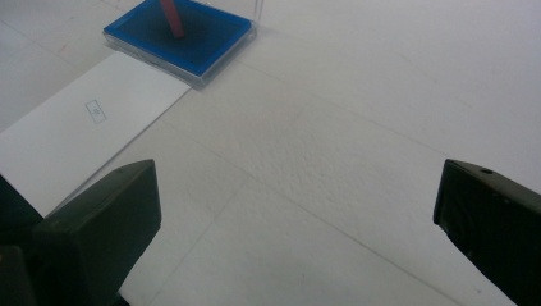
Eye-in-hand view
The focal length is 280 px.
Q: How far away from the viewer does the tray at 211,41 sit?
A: 26.2 cm
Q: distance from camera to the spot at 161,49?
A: 26.1 cm
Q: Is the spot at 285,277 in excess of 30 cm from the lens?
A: nope
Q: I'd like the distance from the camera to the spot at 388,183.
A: 19.5 cm
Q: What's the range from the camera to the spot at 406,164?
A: 20.2 cm
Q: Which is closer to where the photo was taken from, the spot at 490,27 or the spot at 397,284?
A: the spot at 397,284
